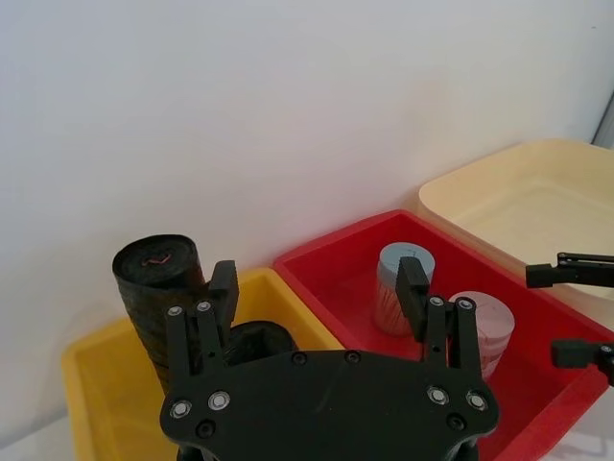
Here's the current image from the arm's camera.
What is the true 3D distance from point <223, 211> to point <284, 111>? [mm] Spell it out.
one hundred one millimetres

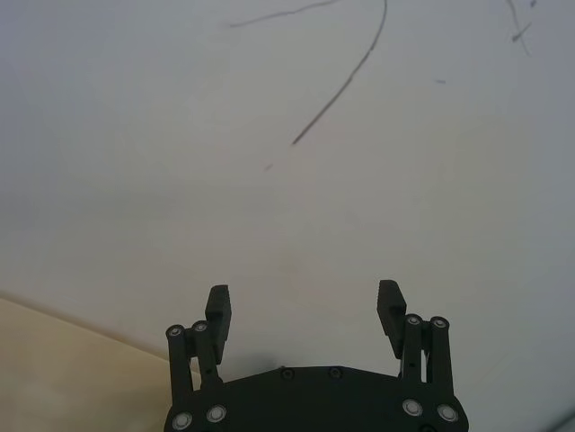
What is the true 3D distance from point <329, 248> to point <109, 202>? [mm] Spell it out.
one hundred sixty-five millimetres

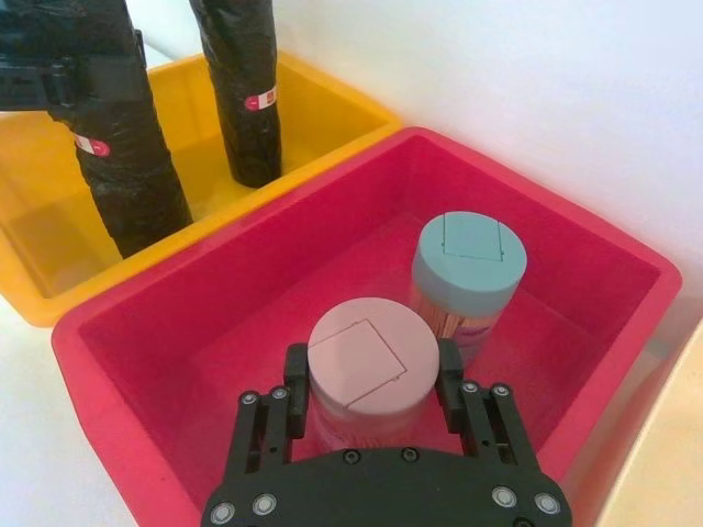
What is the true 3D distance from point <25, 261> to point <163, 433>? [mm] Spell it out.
one hundred six millimetres

